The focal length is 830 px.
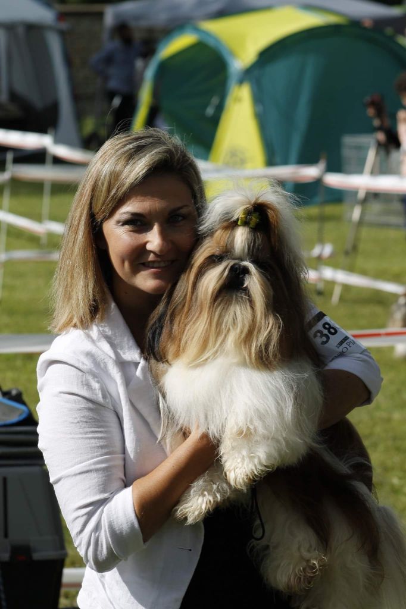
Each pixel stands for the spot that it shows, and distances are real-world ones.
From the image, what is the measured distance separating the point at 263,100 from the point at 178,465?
1116 cm

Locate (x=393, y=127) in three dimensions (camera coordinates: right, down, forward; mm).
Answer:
(2925, -2715, 12773)

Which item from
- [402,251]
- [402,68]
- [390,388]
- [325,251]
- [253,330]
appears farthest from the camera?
[402,68]

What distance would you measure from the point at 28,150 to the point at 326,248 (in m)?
8.98

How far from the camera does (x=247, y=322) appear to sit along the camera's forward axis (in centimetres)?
175

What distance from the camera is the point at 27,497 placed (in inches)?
93.2

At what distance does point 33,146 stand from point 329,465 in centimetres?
739

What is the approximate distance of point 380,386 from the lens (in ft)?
6.84

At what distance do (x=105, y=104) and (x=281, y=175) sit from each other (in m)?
15.0

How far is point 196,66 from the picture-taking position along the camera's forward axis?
1385 centimetres

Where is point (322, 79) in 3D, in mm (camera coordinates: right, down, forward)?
(1825, -3429, 12680)

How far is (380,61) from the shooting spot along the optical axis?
13.2 metres

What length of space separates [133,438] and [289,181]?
636 centimetres

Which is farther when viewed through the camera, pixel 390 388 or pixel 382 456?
pixel 390 388

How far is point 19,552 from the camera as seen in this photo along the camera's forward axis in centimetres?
231

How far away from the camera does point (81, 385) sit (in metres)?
1.79

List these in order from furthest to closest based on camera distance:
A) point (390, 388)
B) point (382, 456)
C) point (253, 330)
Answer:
point (390, 388) > point (382, 456) > point (253, 330)

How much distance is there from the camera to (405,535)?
202 cm

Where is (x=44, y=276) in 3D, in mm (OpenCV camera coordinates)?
(-1654, -289, 8688)

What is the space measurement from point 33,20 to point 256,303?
1623 cm

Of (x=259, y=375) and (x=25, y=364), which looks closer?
(x=259, y=375)

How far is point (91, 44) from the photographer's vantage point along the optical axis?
25250 millimetres

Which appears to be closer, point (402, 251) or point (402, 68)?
point (402, 251)
